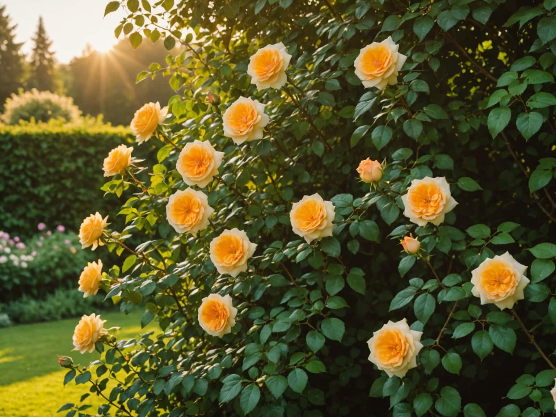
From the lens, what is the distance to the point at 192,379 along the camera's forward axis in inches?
66.8

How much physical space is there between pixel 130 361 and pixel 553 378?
1.48 m

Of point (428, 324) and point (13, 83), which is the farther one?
point (13, 83)

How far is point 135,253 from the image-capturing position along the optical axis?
195cm

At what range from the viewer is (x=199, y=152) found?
5.55 ft

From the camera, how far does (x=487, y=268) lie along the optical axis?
53.6 inches

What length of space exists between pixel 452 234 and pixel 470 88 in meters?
0.78

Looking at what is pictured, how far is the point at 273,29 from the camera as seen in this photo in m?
2.07

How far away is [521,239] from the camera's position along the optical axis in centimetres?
178

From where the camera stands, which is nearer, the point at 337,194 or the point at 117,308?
the point at 337,194

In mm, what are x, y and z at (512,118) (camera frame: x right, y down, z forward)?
(788, -302, 1840)

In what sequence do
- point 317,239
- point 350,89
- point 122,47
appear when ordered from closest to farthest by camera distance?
point 317,239 < point 350,89 < point 122,47

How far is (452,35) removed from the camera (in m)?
1.83

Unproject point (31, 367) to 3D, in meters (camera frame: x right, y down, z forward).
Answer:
(-1.95, 1.26, 4.28)

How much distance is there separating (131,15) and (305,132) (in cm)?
78

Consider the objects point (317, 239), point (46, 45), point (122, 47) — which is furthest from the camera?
point (46, 45)

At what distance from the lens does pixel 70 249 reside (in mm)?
7326

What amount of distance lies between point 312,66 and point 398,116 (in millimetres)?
627

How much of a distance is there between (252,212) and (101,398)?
2345mm

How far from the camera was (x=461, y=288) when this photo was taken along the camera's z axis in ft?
4.72

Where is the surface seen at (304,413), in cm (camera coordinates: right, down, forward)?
(8, 65, 171)

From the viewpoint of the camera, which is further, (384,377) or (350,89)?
(350,89)

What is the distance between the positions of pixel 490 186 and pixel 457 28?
21.8 inches
